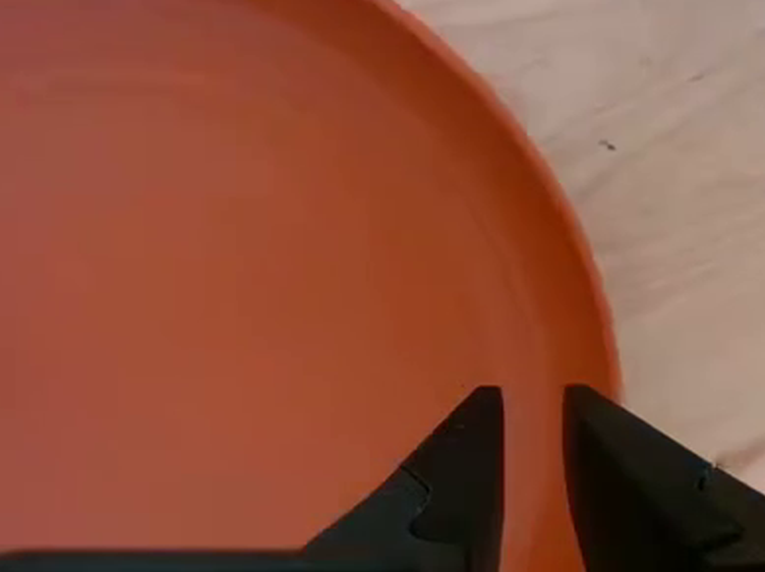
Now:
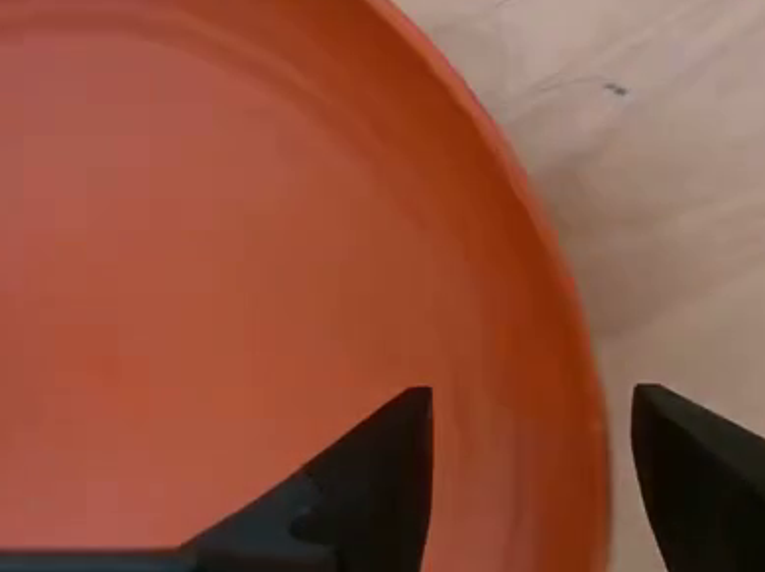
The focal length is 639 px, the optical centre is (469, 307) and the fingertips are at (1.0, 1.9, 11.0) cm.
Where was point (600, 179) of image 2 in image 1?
[592, 212]
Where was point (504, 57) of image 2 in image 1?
[526, 110]
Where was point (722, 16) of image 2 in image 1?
[686, 96]
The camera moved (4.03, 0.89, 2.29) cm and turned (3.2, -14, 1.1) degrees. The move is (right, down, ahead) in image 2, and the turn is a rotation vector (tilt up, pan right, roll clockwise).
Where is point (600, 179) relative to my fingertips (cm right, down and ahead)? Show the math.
Same point in image 1: (592, 212)
Lens distortion: small
Without the rotation = (592, 212) rotated by (-3.2, 14, -1.1) degrees = (762, 238)
Disparity in x = 762 - 600 = 162 px
Pixels from centre = 762 - 469 = 293 px
Depth = (focal length * move right - pixels from centre * move ahead) / disparity = (639 * 4.03 - 293 * 2.29) / 162 = (2575.17 - 670.97) / 162 = 1904.2 / 162 = 11.8 cm
Right of the camera = (x - centre x) * depth / focal length = (600 - 469) * 11.8 / 639 = 2.4 cm
Down from the camera = (y - centre y) * depth / focal length = (179 - 307) * 11.8 / 639 = -2.4 cm
Offset = (right, down, depth) - fingertips = (2.4, -2.4, 11.8) - (1.0, 1.9, 11.0) = (1.4, -4.3, 0.8) cm
Between the fingers? no
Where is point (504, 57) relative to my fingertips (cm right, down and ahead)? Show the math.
Same point in image 1: (526, 110)
Lens distortion: small
Without the rotation = (526, 110) rotated by (-3.2, 14, -1.1) degrees = (684, 137)
Disparity in x = 684 - 504 = 180 px
Pixels from centre = 684 - 469 = 215 px
Depth = (focal length * move right - pixels from centre * move ahead) / disparity = (639 * 4.03 - 215 * 2.29) / 180 = (2575.17 - 492.35) / 180 = 2082.82 / 180 = 11.6 cm
Right of the camera = (x - centre x) * depth / focal length = (504 - 469) * 11.6 / 639 = 0.6 cm
Down from the camera = (y - centre y) * depth / focal length = (57 - 307) * 11.6 / 639 = -4.5 cm
Offset = (right, down, depth) - fingertips = (0.6, -4.5, 11.6) - (1.0, 1.9, 11.0) = (-0.4, -6.4, 0.6) cm
Between the fingers? no
